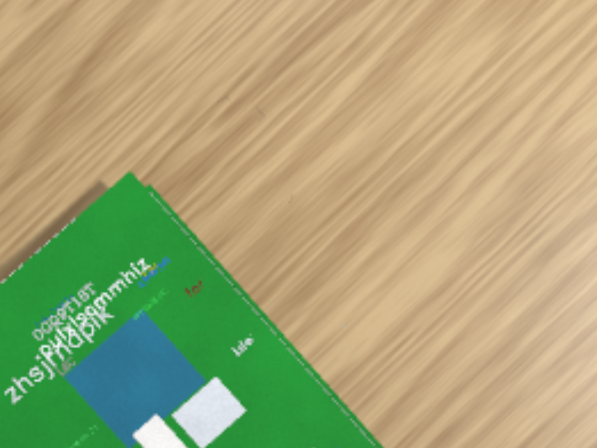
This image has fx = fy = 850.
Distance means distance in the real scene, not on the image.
point (x=309, y=426) distance from point (x=538, y=275) = 8.4 cm
distance camera to point (x=220, y=211) = 26.5 cm
camera range to point (x=309, y=426) = 23.2 cm
measured distance point (x=44, y=373) to point (x=220, y=211) = 6.9 cm
depth at point (x=44, y=373) = 24.0 cm
point (x=538, y=275) camera depth = 25.5 cm
